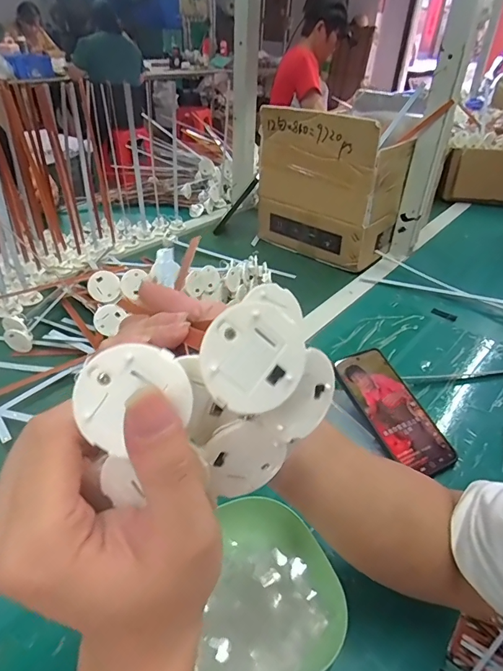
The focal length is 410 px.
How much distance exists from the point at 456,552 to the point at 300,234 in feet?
2.29

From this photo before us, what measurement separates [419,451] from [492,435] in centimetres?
11.9

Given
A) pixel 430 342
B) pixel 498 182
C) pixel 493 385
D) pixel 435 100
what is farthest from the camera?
pixel 498 182

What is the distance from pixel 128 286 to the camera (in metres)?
0.53

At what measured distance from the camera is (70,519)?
13.3 cm

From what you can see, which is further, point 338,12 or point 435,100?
point 338,12

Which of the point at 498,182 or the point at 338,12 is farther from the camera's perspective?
the point at 338,12

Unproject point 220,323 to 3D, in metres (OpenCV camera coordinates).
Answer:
(-0.010, -0.004, 0.140)

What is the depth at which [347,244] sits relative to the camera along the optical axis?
0.81 meters

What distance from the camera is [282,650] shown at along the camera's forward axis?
12.56 inches

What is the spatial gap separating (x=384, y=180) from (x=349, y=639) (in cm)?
67.9

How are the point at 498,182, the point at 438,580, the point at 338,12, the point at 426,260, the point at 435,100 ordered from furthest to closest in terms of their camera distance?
the point at 338,12 > the point at 498,182 > the point at 426,260 > the point at 435,100 > the point at 438,580

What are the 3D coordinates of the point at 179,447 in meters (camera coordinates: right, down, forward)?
(-0.023, 0.036, 0.134)

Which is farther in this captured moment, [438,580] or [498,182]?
[498,182]

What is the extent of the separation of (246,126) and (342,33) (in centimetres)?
133.3

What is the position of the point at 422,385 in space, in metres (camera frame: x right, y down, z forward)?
(0.238, 0.069, 0.575)

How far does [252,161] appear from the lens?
41.83 inches

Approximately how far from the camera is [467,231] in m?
1.04

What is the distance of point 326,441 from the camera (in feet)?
0.83

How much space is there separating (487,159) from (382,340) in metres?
0.83

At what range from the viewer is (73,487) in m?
0.14

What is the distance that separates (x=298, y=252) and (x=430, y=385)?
0.45 meters

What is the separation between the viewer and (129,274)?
0.53 meters
